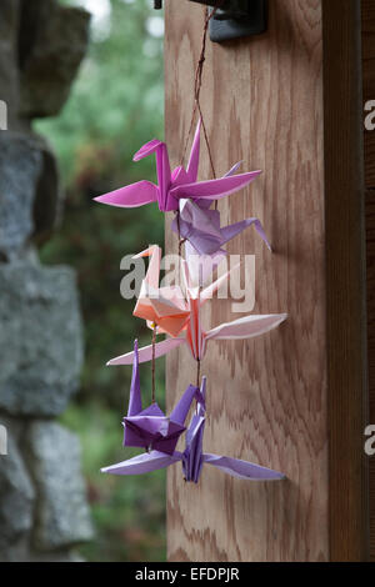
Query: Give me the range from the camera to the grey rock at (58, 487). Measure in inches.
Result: 65.5 inches
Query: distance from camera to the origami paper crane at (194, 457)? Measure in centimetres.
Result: 105.7 centimetres
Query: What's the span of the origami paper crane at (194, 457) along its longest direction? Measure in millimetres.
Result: 158 millimetres
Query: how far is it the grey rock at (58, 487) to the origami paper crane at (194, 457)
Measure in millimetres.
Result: 644 millimetres
